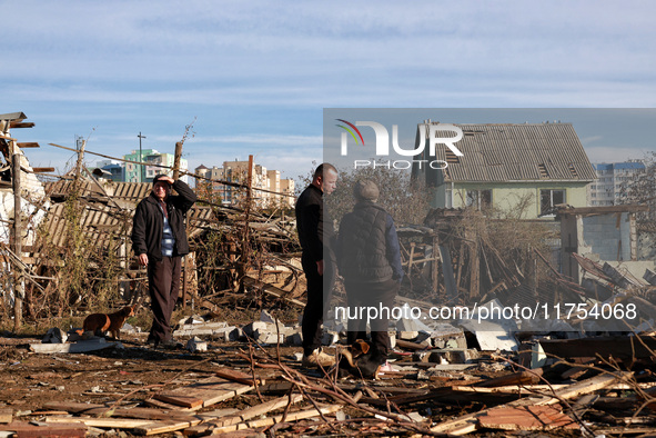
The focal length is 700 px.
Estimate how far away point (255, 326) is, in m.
9.055
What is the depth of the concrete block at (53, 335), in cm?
839.1
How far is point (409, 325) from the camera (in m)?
9.195
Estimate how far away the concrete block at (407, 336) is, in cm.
850.4
